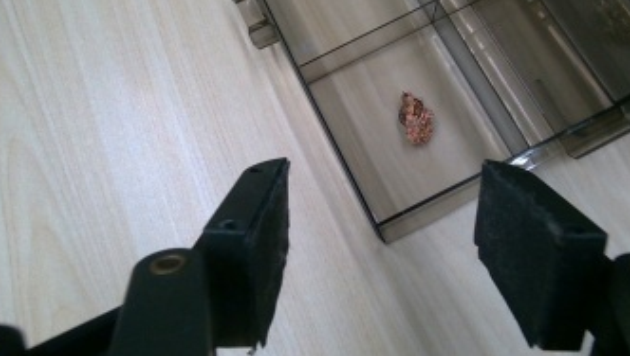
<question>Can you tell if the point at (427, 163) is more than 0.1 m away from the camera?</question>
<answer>yes</answer>
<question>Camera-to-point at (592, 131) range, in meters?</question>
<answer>The scene depth at the point at (592, 131) is 0.167 m.</answer>
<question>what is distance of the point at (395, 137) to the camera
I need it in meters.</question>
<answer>Seen from the camera, the point at (395, 137) lies at a depth of 0.178 m.</answer>
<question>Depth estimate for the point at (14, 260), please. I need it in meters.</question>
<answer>As far as I can tell, the point at (14, 260) is 0.187 m from the camera.</answer>
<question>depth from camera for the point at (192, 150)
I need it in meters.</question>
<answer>The point at (192, 150) has a depth from the camera of 0.188 m.</answer>
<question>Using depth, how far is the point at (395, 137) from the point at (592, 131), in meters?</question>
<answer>In the real scene, the point at (395, 137) and the point at (592, 131) are separated by 0.084 m, point to point.</answer>
